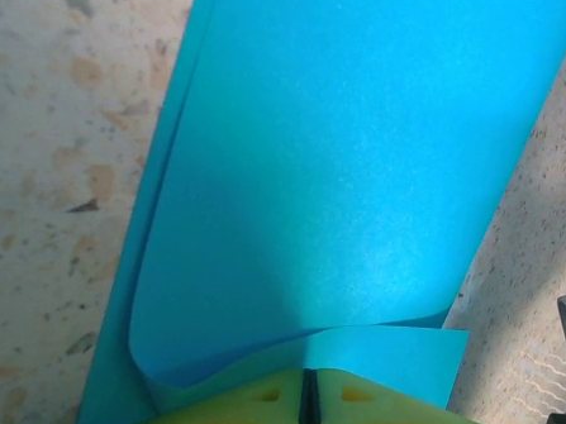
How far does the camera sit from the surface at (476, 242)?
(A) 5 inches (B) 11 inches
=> A
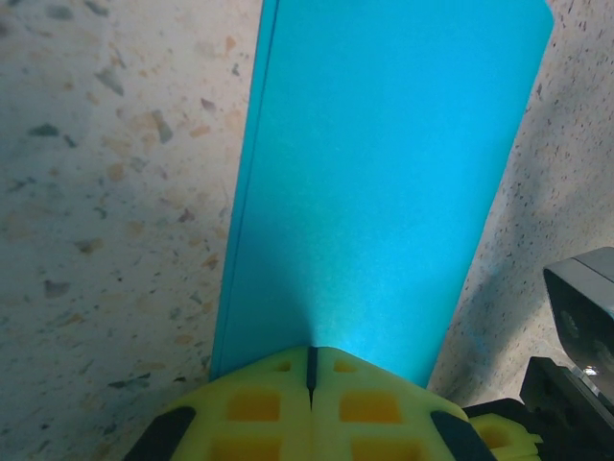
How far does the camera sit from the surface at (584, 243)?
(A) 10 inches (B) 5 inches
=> A
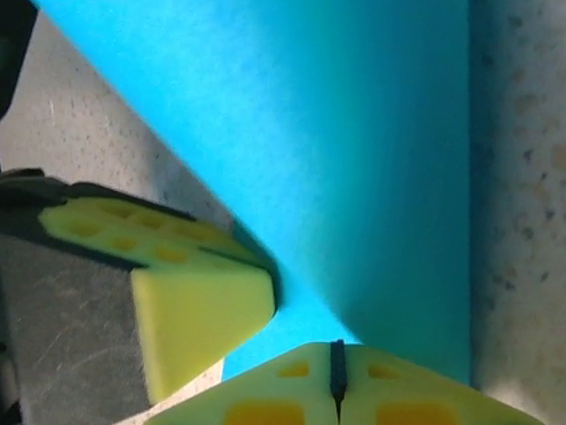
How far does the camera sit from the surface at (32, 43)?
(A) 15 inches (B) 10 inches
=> A
